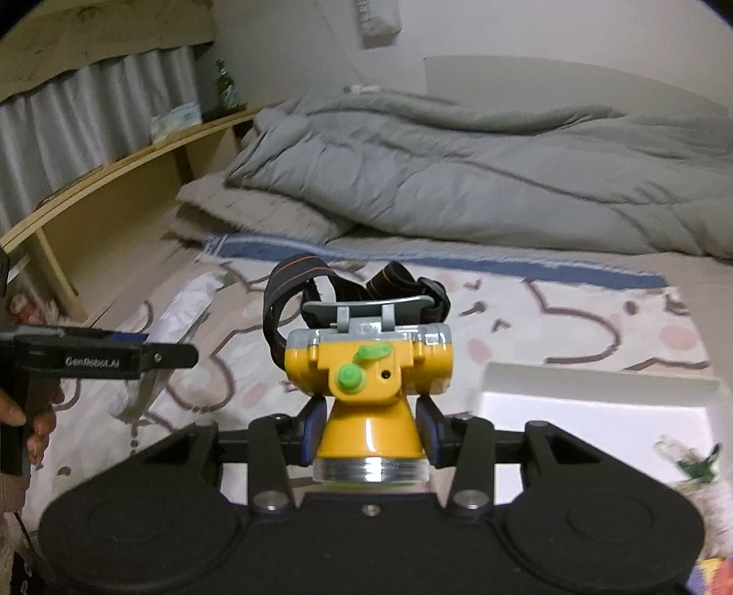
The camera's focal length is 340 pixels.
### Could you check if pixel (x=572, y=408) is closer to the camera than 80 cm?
yes

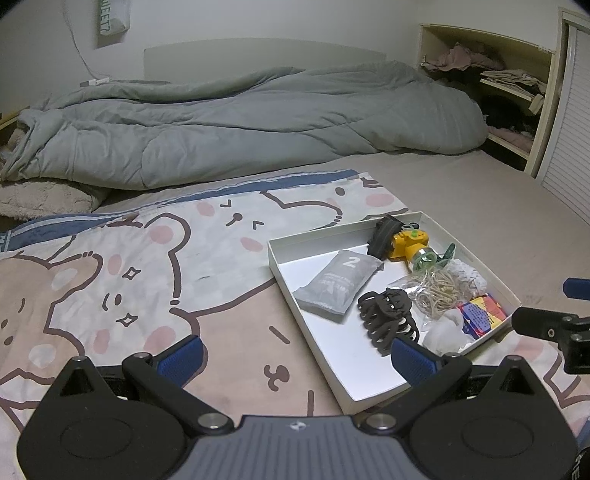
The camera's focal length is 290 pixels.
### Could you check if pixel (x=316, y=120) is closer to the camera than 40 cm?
no

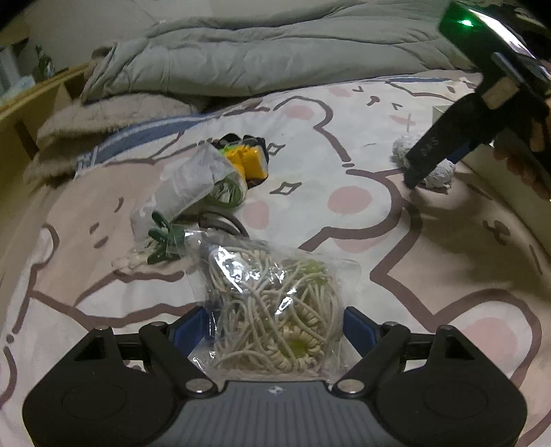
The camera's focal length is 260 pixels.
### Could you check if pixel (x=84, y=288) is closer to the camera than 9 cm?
no

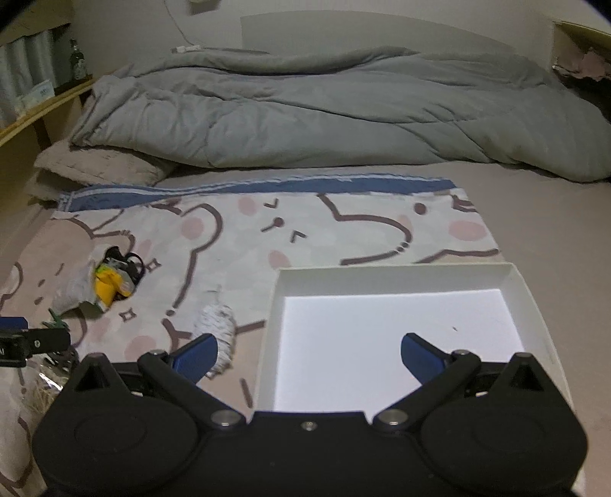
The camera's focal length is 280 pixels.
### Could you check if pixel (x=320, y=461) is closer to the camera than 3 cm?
no

